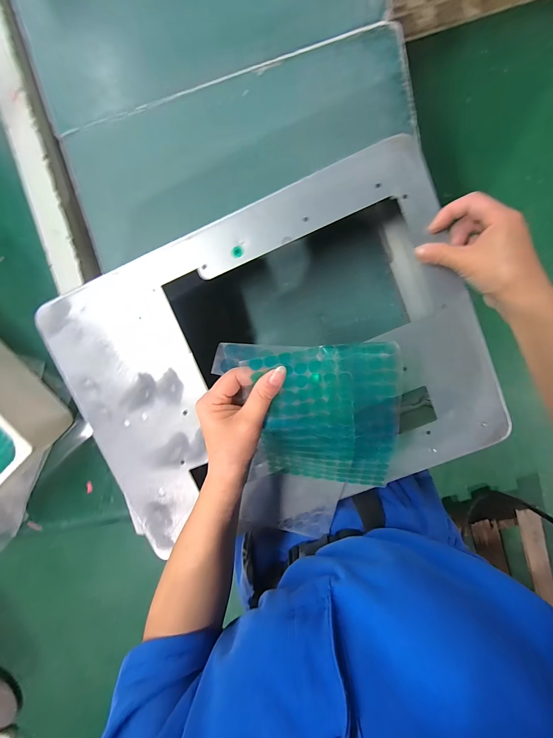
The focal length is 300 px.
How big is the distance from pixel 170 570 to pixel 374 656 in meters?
0.19

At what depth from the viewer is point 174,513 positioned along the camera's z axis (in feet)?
1.21

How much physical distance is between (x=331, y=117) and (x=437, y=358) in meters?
0.38

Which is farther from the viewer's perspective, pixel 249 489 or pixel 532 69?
pixel 532 69

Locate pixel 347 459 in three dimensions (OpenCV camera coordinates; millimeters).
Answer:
(72, 91, 299)

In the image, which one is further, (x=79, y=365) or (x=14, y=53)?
(x=14, y=53)

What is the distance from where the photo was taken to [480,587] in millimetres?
200

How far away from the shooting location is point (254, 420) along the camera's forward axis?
247mm

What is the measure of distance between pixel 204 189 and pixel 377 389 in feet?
1.29

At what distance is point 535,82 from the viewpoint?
3.161 feet

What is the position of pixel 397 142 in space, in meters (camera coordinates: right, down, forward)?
(0.120, -0.224, 0.295)

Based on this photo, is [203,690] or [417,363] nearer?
[203,690]

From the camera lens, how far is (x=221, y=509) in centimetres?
26.5

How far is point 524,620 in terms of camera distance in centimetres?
17.7

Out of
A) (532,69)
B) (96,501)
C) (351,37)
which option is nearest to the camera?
(351,37)

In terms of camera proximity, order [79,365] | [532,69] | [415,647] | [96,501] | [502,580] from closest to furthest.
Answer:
[415,647], [502,580], [79,365], [96,501], [532,69]

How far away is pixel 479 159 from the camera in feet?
3.69

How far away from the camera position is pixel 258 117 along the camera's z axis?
427mm

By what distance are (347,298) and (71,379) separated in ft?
1.26

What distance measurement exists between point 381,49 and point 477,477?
1.42 m

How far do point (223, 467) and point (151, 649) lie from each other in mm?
168

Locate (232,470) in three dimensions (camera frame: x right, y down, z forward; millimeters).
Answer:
(-38, 88, 256)

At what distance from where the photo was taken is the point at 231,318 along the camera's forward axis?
48.1 cm
